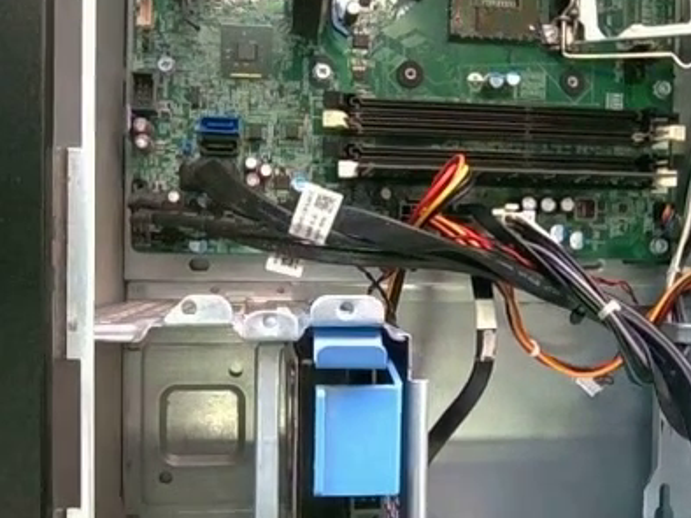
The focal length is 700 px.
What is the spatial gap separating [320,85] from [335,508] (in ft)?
0.630

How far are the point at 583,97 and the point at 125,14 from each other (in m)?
0.203

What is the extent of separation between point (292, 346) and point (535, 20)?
0.712ft

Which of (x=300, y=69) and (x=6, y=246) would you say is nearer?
(x=6, y=246)

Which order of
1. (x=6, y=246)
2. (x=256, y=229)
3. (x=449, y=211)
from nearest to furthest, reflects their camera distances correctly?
(x=6, y=246), (x=256, y=229), (x=449, y=211)

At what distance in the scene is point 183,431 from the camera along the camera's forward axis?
0.309 meters

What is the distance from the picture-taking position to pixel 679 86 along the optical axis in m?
0.333

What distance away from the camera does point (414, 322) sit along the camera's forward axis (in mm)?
324

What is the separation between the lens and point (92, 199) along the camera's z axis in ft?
0.485

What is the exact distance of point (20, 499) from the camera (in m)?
0.138

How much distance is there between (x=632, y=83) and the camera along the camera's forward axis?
0.319 m

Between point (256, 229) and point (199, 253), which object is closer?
point (256, 229)

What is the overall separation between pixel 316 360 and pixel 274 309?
0.018 metres

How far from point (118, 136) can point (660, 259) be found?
0.802 feet

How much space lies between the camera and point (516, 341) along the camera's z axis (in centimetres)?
33.1

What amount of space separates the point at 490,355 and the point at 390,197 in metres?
0.081

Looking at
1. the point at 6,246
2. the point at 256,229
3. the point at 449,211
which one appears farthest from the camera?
the point at 449,211

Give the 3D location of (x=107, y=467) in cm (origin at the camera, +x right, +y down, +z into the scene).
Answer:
(-9.4, 8.3, 27.2)

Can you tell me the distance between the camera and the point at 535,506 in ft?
1.091

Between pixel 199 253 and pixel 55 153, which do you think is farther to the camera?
pixel 199 253

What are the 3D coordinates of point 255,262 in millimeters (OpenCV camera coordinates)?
(-40, 2, 309)

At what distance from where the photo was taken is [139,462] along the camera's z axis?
30.5 centimetres

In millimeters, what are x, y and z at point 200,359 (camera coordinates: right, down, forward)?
(-64, 45, 309)
